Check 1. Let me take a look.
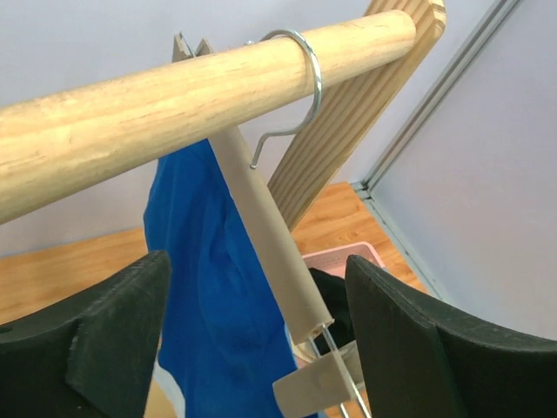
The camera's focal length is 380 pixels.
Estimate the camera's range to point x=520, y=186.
29.7 inches.

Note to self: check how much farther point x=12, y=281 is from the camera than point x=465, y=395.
20.6 inches.

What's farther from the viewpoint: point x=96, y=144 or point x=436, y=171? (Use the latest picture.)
Point x=436, y=171.

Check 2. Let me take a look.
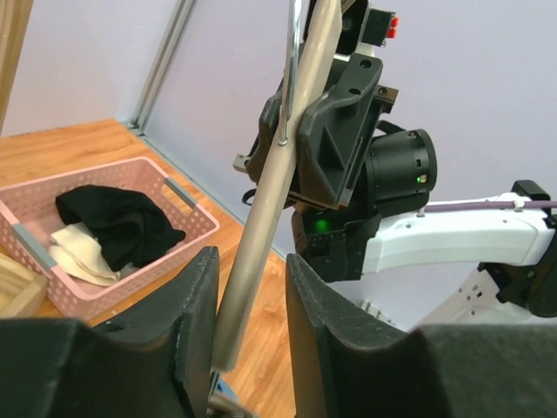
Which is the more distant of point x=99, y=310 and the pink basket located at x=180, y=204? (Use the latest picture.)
The pink basket located at x=180, y=204.

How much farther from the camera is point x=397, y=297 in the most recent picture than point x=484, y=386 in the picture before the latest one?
32.1 inches.

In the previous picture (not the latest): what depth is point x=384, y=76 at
9.9 inches.

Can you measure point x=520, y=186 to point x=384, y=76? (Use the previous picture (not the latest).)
25.3 inches.

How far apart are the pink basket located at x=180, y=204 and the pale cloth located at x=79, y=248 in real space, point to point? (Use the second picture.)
9.2 inches.

